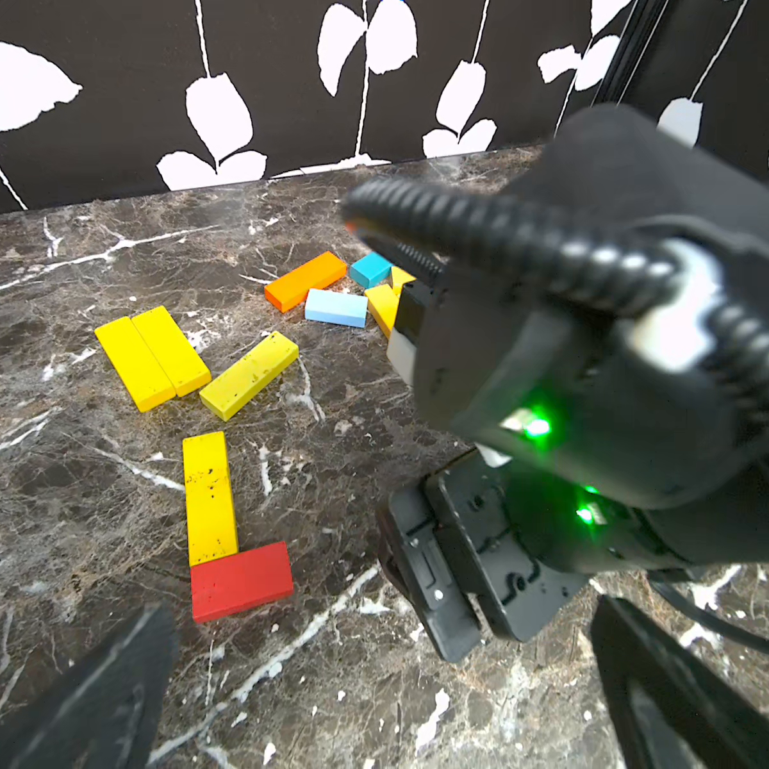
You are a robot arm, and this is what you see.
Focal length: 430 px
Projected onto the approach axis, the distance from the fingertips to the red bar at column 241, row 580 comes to 123 millimetres.
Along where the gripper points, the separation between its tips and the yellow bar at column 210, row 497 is 168 millimetres.
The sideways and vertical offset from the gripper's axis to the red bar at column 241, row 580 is 84 millimetres left and 141 millimetres down.
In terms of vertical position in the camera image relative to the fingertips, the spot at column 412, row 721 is further down.
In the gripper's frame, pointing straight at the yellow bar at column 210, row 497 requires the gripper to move down.
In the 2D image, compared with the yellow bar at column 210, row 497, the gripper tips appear lower.
